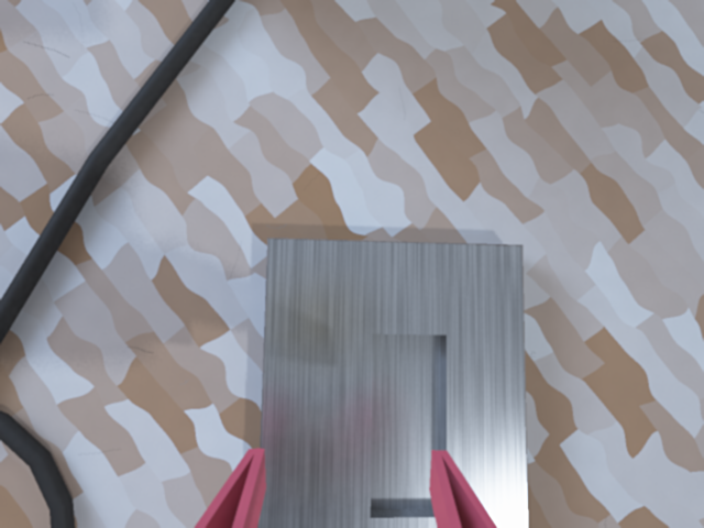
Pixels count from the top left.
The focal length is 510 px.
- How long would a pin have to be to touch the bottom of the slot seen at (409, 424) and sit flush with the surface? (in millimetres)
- 6mm.
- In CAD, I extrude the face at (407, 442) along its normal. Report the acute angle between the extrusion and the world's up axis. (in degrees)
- 0°.
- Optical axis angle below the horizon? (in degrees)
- 83°.
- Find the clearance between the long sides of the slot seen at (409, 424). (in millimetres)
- 21mm.
